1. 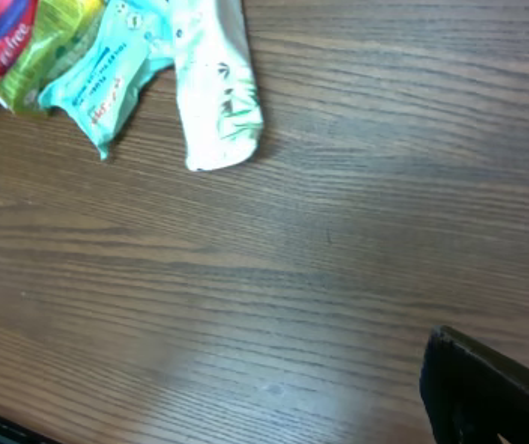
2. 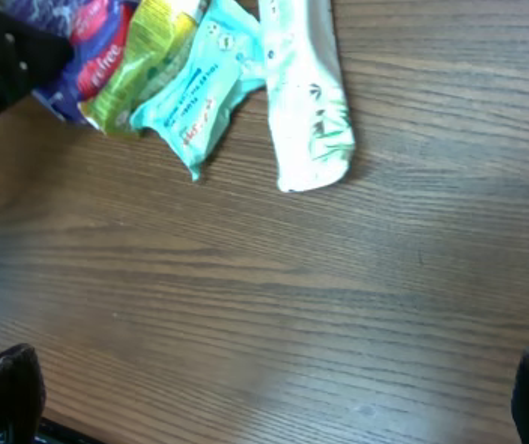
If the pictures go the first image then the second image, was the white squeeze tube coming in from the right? no
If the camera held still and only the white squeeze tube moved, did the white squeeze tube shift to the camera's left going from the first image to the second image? no
